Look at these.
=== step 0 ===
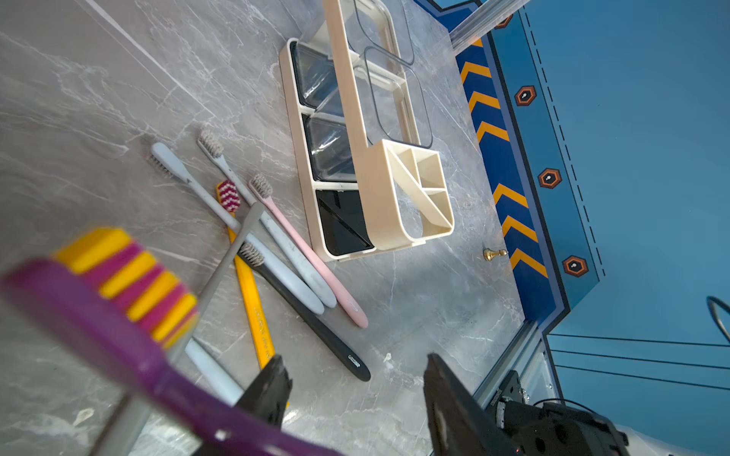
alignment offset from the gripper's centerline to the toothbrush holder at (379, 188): 1 in right, 1 in up
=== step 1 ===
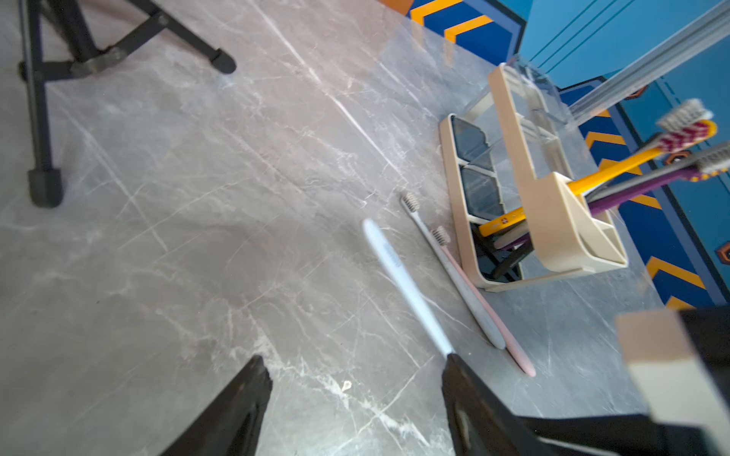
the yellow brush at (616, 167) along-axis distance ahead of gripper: 6 in
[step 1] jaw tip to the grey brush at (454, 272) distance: 8 in
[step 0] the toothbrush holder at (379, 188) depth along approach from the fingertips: 5 in
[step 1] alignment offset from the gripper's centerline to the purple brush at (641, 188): 10 in right, 0 in up
